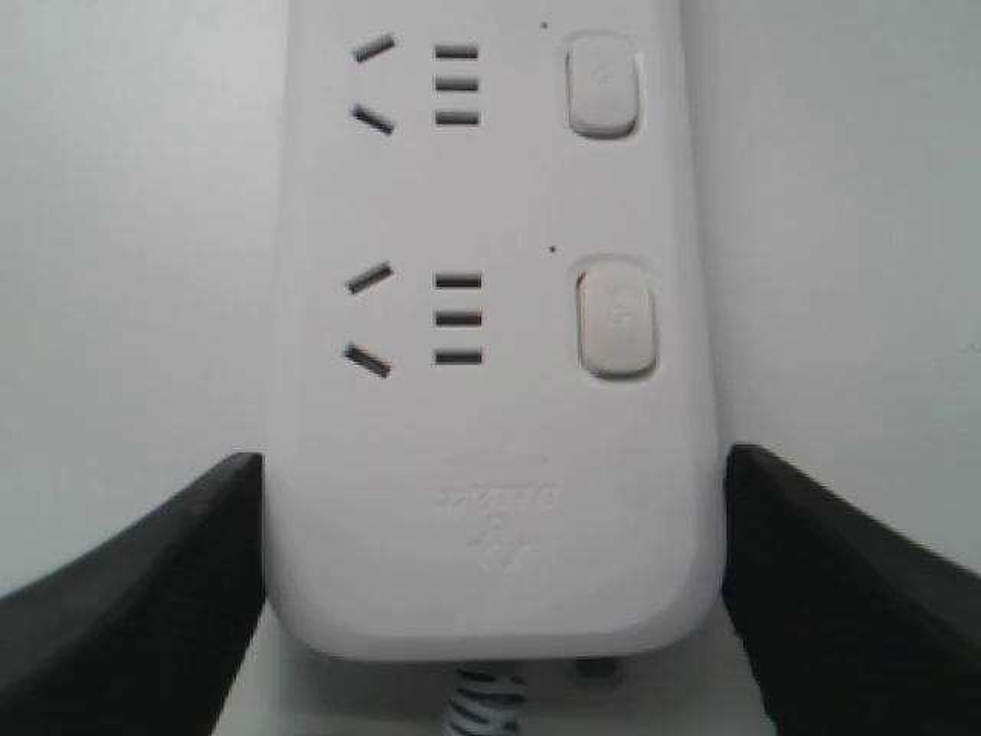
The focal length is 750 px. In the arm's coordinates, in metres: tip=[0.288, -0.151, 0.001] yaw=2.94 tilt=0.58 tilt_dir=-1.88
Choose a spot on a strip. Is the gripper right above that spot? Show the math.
Strip: pixel (491, 459)
Going straight down, the gripper lands at: (498, 535)
Gap right in the image ~ -0.002 m
Gap up in the image ~ 0.011 m
Image right, in the arm's axes = (cos(yaw), sin(yaw)) = (cos(2.94), sin(2.94)) = (-0.980, 0.200)
Image up, in the arm's axes = (-sin(yaw), cos(yaw)) = (-0.200, -0.980)
Move = gap right * image right + gap up * image up = -0.002 * (-0.980, 0.200) + 0.011 * (-0.200, -0.980) = (0.000, -0.011) m
New position = tip + move = (0.288, -0.151) + (0.000, -0.011) = (0.288, -0.162) m
Length of the move = sqrt(0.000**2 + (-0.011)**2) = 0.011 m
Lined up (within 0.02 m)? 0.011 < 0.02, so yes
